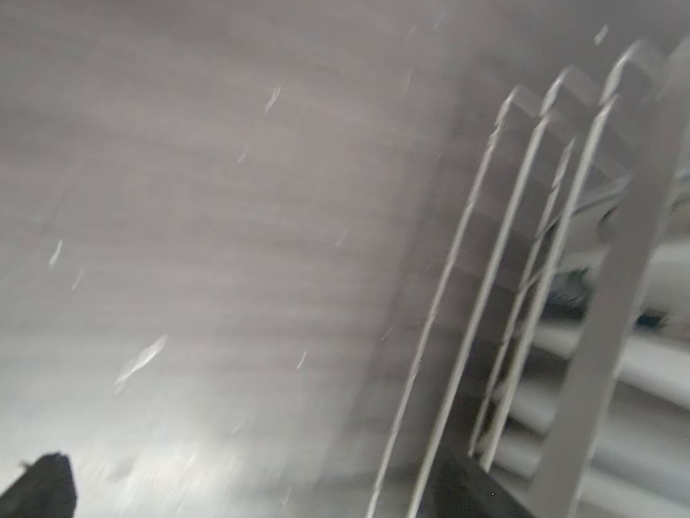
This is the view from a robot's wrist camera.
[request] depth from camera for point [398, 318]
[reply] 27.5 cm
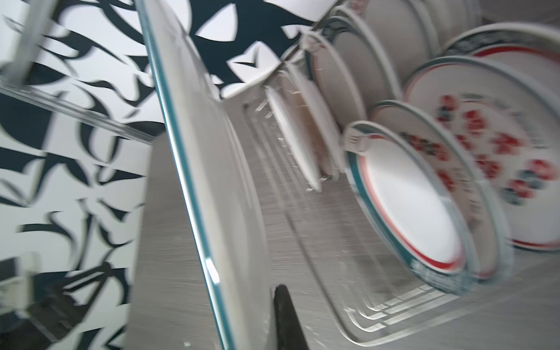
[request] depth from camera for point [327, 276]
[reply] 38.3 cm
